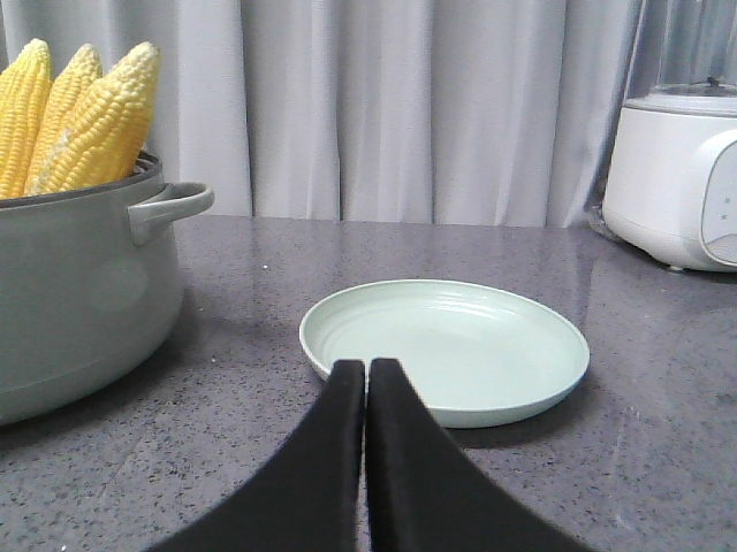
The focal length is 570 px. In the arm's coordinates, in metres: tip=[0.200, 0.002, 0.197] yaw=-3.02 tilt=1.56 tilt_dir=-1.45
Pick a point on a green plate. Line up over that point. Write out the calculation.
Green plate: pixel (462, 344)
Spot straight below the gripper: below the image
Error right in the image ≈ 0.076 m
Error up in the image ≈ 0.274 m
Image right, in the arm's axes = (cos(yaw), sin(yaw)) = (cos(-3.02), sin(-3.02)) = (-0.993, -0.121)
Image up, in the arm's axes = (-sin(yaw), cos(yaw)) = (0.121, -0.993)
Move = error right * image right + error up * image up = 0.076 * (-0.993, -0.121) + 0.274 * (0.121, -0.993) = (-0.042, -0.281) m
Target = tip + move = (0.200, 0.002) + (-0.042, -0.281) = (0.158, -0.279) m
Distance to move = sqrt((-0.042)^2 + (-0.281)^2) = 0.284 m
Lined up to begin with (within 0.02 m)? 0.284 >= 0.02, so no
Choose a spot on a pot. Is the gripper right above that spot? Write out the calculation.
Pot: pixel (80, 298)
Spot straight below the gripper: below the image
Error right in the image ≈ -0.155 m
Error up in the image ≈ 0.185 m
Image right, in the arm's axes = (cos(yaw), sin(yaw)) = (cos(-3.02), sin(-3.02)) = (-0.993, -0.121)
Image up, in the arm's axes = (-sin(yaw), cos(yaw)) = (0.121, -0.993)
Move = error right * image right + error up * image up = -0.155 * (-0.993, -0.121) + 0.185 * (0.121, -0.993) = (0.176, -0.165) m
Target = tip + move = (0.200, 0.002) + (0.176, -0.165) = (0.376, -0.163) m
Distance to move = sqrt(0.176^2 + (-0.165)^2) = 0.241 m
Lined up (within 0.02 m)? 0.241 >= 0.02, so no
